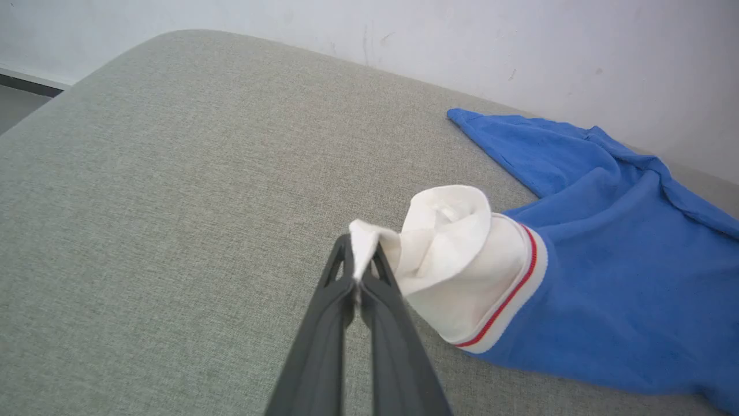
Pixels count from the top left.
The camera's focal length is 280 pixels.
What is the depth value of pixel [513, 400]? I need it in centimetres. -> Close to 16.9 cm.
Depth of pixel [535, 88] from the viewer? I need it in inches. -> 19.9 in from the camera.
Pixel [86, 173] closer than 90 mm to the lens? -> No
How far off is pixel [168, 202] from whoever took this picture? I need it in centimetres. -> That's 20.9 cm.
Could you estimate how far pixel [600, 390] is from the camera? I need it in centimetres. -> Approximately 17.7 cm.
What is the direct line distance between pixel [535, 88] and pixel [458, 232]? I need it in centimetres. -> Roughly 50.7 cm.
